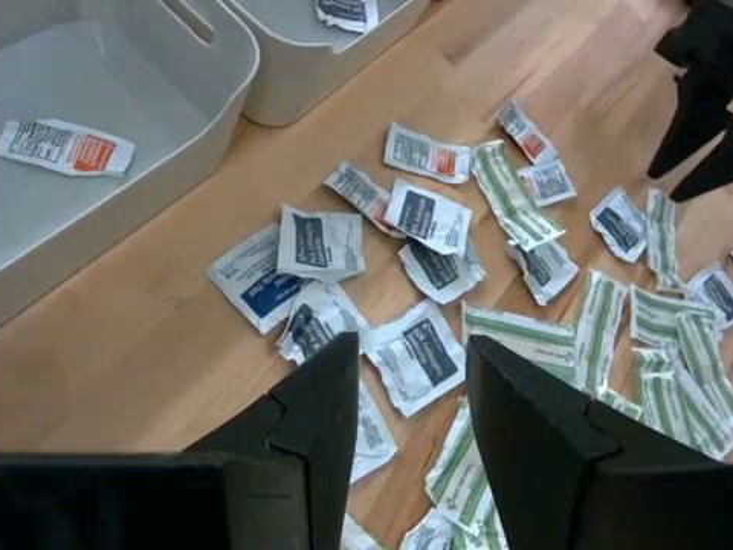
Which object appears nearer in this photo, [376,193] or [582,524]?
[582,524]

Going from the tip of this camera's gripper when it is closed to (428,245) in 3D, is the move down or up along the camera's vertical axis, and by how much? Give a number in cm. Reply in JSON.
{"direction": "up", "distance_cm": 3.9}

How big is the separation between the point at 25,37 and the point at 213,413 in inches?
9.24

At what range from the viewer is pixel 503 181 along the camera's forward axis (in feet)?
1.169

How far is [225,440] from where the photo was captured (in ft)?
0.201

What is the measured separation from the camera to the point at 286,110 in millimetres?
298

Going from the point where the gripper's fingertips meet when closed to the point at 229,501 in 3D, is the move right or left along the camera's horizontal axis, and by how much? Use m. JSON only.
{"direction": "left", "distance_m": 0.021}

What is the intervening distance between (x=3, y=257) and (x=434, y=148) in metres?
0.262

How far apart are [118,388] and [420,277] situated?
0.579 feet

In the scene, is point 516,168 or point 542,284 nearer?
point 542,284

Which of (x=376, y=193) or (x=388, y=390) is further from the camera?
(x=376, y=193)

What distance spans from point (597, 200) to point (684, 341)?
0.123 meters

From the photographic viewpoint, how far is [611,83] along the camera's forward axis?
0.445 metres

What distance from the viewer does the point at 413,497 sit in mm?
262

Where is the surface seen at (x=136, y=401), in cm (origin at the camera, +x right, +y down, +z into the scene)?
(-11.1, 6.1, 23.8)

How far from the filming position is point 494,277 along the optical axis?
33.0cm

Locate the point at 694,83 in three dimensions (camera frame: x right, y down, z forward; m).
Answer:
(0.247, -0.145, 0.367)

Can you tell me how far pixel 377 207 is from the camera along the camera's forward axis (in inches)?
12.41

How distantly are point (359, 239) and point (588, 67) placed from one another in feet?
0.973

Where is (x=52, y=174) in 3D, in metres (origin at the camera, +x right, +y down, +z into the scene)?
(-0.164, -0.052, 0.259)

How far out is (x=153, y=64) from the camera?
0.296m

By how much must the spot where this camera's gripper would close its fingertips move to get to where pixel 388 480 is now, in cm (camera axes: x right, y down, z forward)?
(0.0, 8.9, 15.2)

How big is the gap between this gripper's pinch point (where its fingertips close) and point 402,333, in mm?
184

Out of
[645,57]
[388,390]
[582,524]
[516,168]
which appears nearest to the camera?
[582,524]

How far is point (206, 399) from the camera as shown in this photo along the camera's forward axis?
24.8 centimetres

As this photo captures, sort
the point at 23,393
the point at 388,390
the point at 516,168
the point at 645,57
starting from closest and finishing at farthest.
the point at 23,393 < the point at 388,390 < the point at 516,168 < the point at 645,57

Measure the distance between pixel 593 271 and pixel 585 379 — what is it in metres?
0.082
